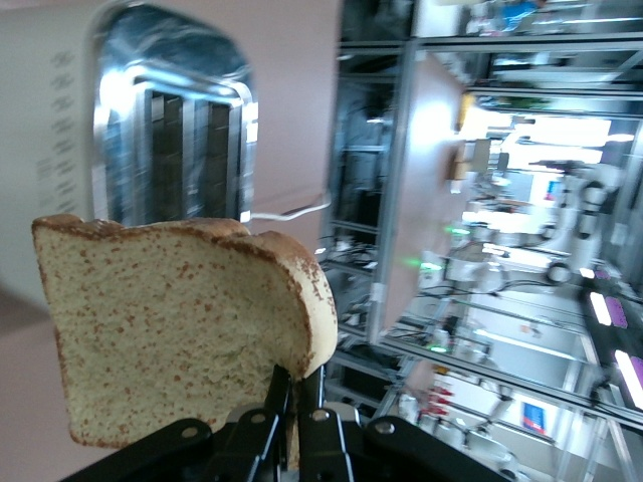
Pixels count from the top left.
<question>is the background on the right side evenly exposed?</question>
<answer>no, parts of it are blown out by bright lights while other areas are quite dark.</answer>
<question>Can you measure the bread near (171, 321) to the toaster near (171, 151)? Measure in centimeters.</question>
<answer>Measured point to point, the bread near (171, 321) and the toaster near (171, 151) are 16.7 centimetres apart.</answer>
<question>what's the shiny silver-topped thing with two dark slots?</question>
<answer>a toaster</answer>
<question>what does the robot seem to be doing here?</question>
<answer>putting bread in a toaster</answer>
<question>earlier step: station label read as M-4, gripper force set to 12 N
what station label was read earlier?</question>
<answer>the station label was M-4.</answer>
